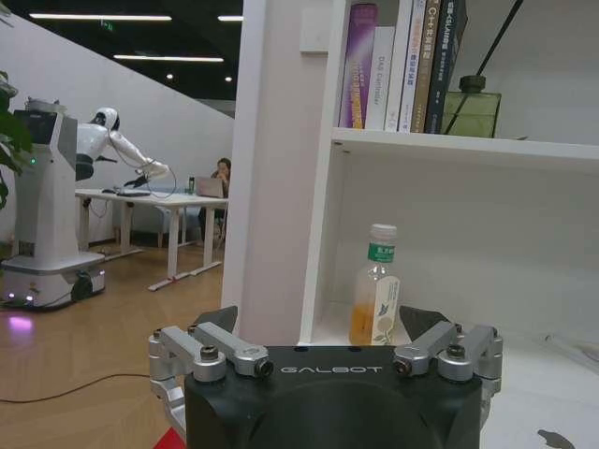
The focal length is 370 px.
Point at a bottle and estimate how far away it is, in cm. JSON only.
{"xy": [377, 285], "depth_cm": 56.6}
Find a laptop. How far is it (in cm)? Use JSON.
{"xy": [209, 187], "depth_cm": 437.9}
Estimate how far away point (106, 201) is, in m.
4.233
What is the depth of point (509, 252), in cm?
73.8
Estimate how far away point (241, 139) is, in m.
0.838
